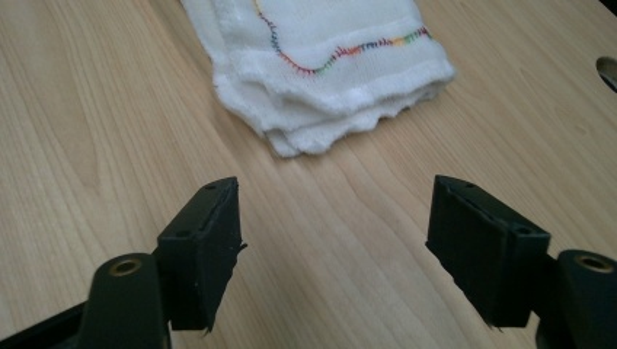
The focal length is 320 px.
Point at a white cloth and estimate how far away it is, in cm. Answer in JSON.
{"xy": [325, 63], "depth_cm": 17.3}
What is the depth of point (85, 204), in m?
0.132
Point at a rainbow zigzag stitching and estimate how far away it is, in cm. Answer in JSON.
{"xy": [403, 39], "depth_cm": 18.8}
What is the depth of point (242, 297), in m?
0.133
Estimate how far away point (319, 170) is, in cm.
16.7
